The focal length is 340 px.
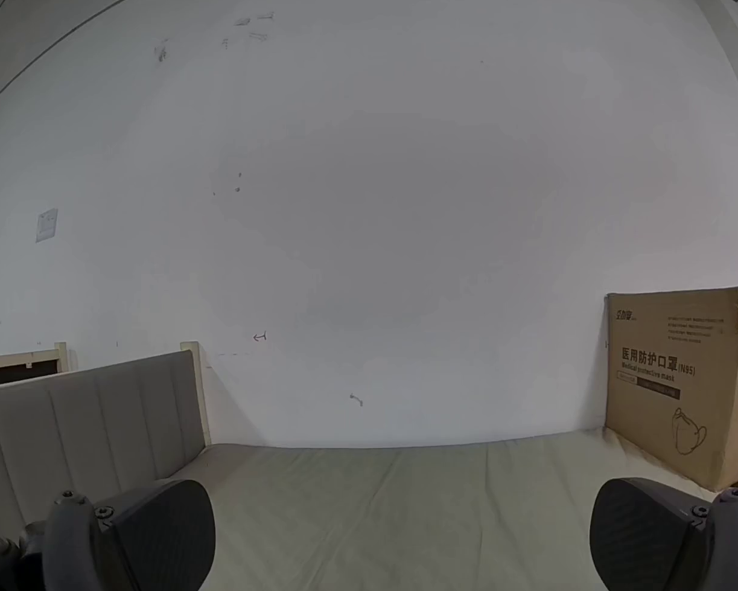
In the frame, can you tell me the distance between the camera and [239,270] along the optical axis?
1185 mm

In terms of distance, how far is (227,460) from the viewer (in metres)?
0.988

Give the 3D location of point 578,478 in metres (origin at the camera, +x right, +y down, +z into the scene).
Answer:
(0.537, 0.474, 0.687)

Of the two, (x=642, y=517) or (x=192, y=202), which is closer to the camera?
(x=642, y=517)

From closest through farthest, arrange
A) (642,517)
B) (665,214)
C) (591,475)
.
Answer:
(642,517), (591,475), (665,214)

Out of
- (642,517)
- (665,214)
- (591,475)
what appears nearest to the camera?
(642,517)

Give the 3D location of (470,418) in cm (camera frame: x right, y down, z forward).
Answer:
(34.1, 42.0, 107.9)

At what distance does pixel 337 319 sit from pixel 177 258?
0.687 meters

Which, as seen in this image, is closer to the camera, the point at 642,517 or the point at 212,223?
the point at 642,517

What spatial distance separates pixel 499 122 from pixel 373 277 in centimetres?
74.7

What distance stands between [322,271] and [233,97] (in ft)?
2.836

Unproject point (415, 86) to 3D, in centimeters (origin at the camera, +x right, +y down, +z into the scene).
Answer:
(16.0, -80.4, 114.9)

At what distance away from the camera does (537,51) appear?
1098 mm

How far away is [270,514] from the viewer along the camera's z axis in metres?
0.678

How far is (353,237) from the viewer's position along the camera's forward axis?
1.148 m

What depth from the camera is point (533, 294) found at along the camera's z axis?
1.076 m

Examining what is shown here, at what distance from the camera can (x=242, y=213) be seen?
1.195m

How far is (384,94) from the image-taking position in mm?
1160

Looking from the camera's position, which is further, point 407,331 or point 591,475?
point 407,331

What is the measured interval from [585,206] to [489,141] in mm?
430

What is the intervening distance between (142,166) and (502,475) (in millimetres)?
1793

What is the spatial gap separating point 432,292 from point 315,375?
48.6 cm

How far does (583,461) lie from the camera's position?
777 mm
